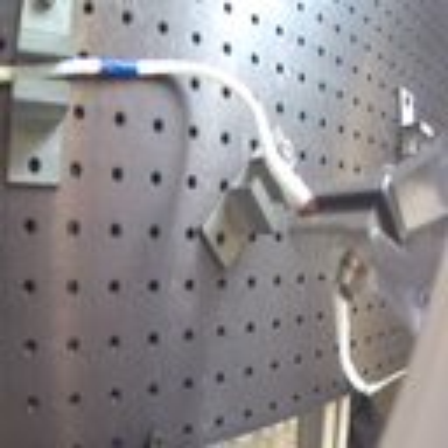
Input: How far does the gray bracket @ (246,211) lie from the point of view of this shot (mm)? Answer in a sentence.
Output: It's roughly 244 millimetres from the lens.
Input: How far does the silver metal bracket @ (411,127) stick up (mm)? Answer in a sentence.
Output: It's 30 millimetres tall.
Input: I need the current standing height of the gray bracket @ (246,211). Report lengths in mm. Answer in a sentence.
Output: It stands 28 millimetres high.
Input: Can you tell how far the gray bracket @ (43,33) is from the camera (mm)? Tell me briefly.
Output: Maybe 163 millimetres.
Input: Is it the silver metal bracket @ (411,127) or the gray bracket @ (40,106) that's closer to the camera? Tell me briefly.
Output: Closer: the gray bracket
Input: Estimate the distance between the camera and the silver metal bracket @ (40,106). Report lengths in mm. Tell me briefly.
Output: Roughly 166 millimetres from the viewpoint.
